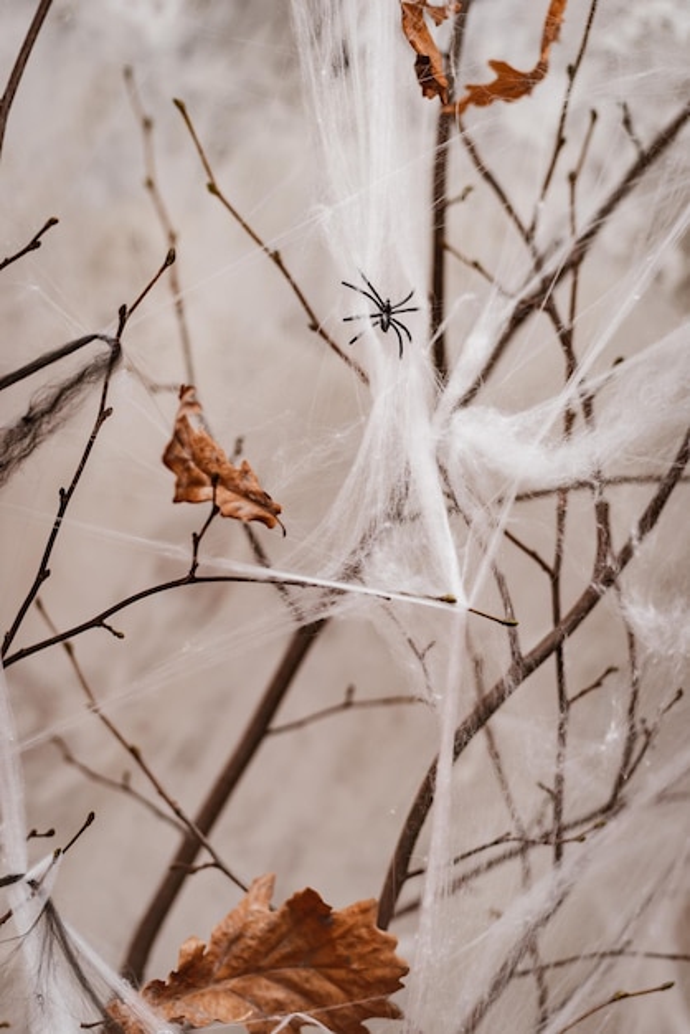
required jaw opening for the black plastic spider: 3.9 centimeters.
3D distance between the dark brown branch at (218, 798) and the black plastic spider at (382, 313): 28.2 centimeters.
